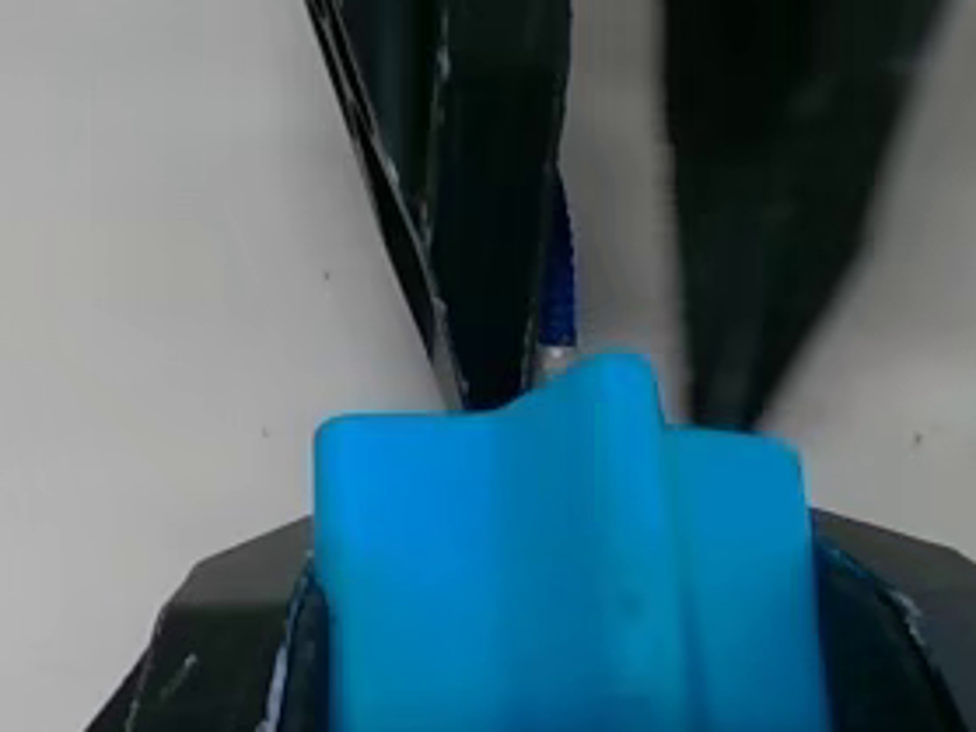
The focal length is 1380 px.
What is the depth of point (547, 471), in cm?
8.1
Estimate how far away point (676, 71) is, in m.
0.108
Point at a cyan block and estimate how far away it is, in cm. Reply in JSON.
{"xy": [568, 656], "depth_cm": 7.5}
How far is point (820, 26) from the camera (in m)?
0.091
